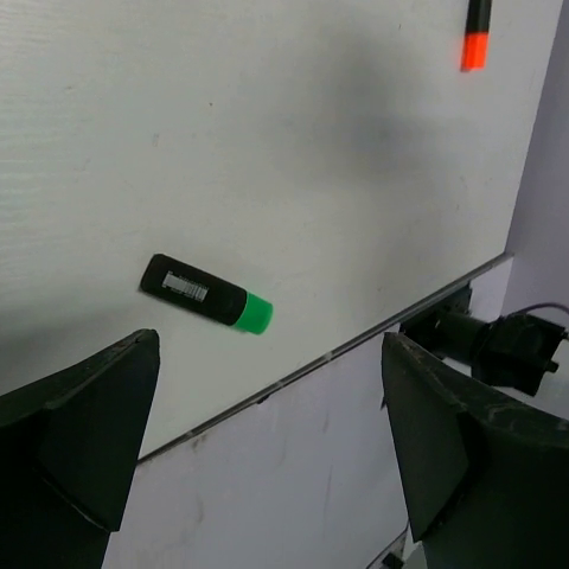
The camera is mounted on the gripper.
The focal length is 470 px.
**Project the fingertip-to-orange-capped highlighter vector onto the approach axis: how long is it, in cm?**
39.8

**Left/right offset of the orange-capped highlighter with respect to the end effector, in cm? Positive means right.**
18.9

